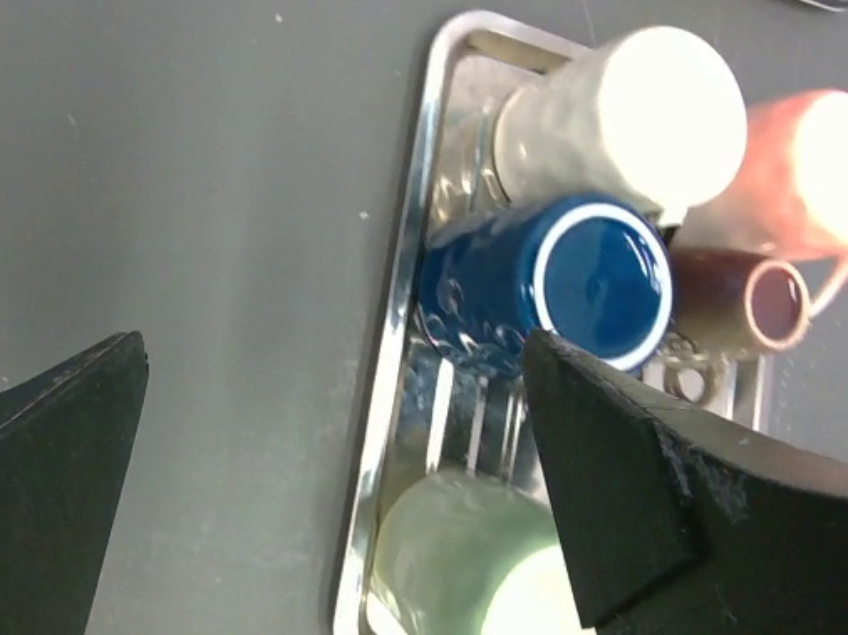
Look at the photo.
Q: To drop the white mug seen at (641, 121) out of the shot soonest, which way should the camera pan, left or right?
A: left
Q: If this photo were rotated 90 degrees clockwise, would the white mug seen at (641, 121) end up nearer the top or bottom?
A: bottom
Q: If a spotlight crossed the photo starting at the right edge, would it light the blue mug seen at (573, 267) after or before lighting the centre?
A: before
